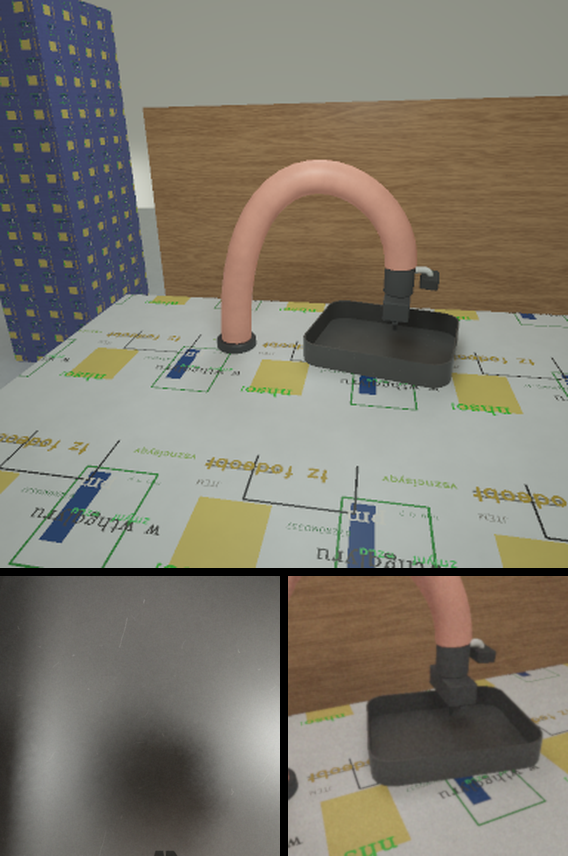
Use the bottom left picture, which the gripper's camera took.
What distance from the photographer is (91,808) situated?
139mm

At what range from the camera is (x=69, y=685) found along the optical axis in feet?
0.442

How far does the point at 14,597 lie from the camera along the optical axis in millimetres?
131

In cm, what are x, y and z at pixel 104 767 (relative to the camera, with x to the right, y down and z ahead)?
(-1.6, 2.3, 13.8)

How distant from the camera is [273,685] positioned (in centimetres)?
13.5

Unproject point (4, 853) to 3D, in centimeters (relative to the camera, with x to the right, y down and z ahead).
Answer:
(-6.4, 6.5, 14.1)

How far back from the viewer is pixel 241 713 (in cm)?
13.6

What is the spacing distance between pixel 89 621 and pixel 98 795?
79 millimetres

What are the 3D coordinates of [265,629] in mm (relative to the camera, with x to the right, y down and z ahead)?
(55, -38, 133)

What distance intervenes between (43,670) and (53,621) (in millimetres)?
22

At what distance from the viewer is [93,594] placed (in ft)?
0.431

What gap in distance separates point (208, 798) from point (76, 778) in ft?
0.201

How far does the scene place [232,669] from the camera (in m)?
0.134

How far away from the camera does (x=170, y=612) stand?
132mm

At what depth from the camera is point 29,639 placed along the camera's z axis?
133 mm

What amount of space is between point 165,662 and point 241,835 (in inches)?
3.42
